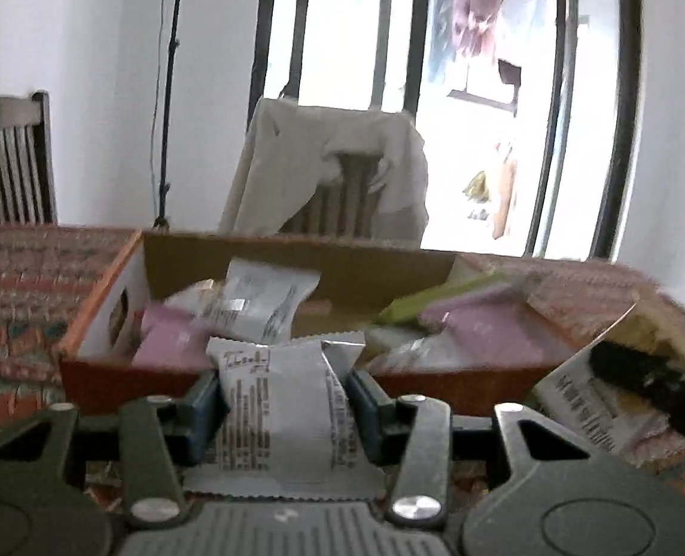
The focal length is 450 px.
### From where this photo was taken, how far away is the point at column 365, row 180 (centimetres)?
~122.0 centimetres.

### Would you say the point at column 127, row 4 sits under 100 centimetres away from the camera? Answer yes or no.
No.

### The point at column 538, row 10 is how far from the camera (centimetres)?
~265.4 centimetres.

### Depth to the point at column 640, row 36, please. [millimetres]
~2126 millimetres.

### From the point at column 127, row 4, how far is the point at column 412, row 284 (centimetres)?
~178.6 centimetres.

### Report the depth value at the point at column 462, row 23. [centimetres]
~260.1 centimetres.

